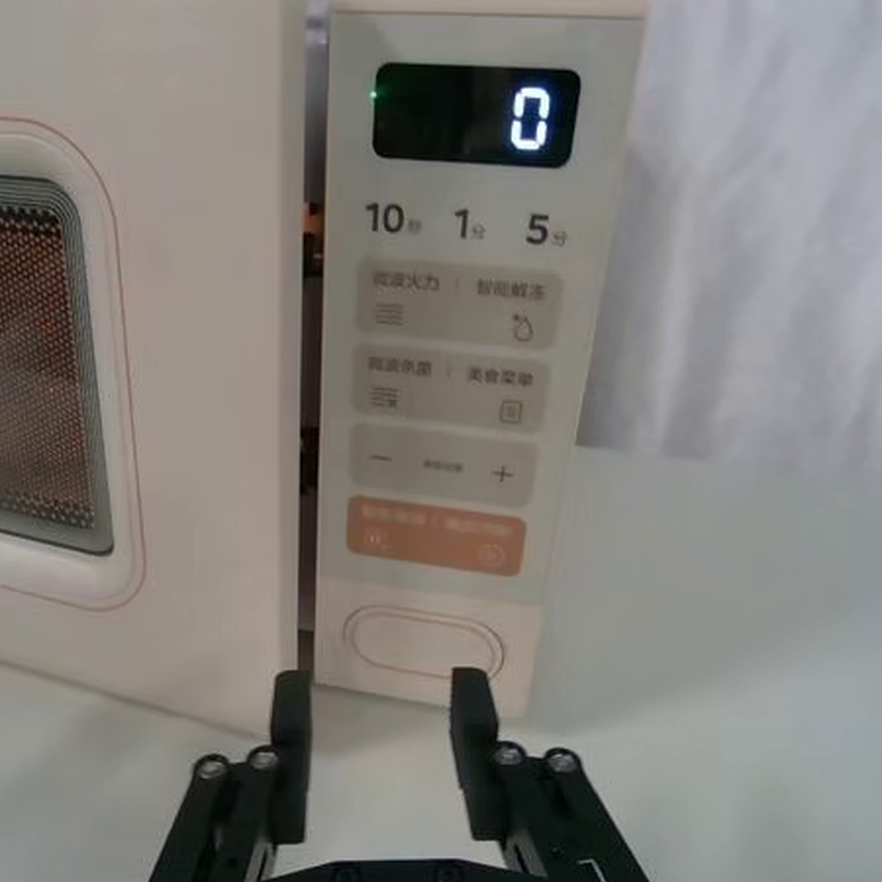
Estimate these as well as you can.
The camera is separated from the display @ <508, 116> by 20 centimeters.
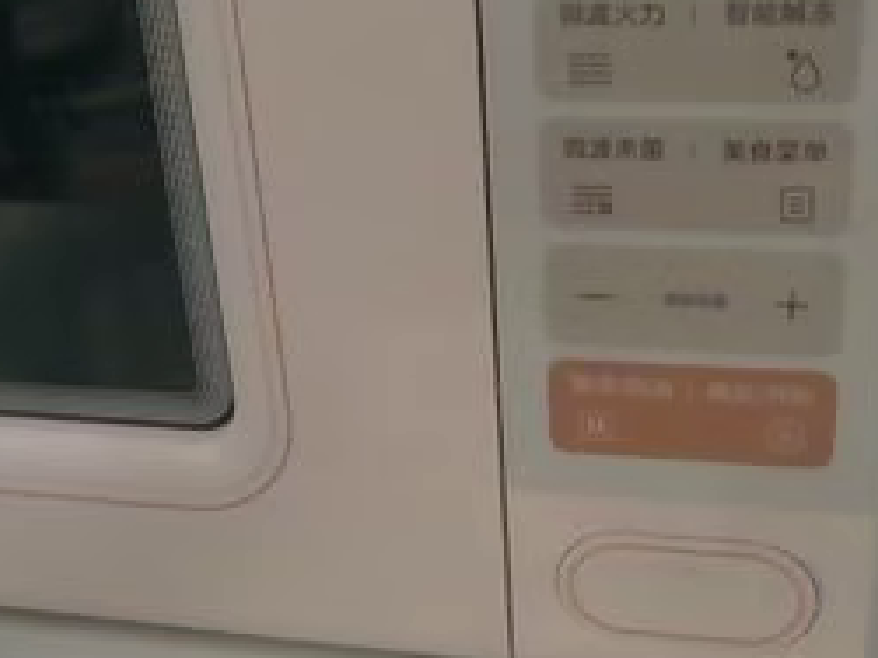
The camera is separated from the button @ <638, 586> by 31 centimeters.
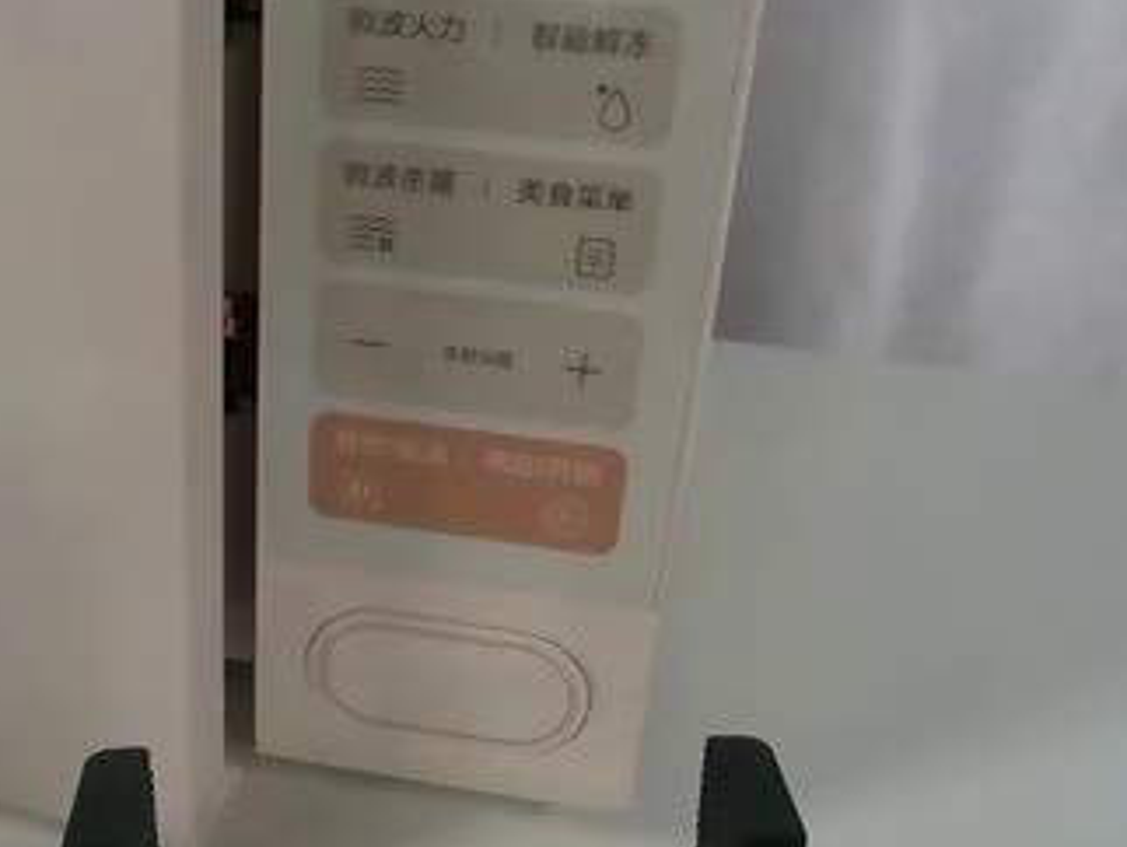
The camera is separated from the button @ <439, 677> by 28 centimeters.
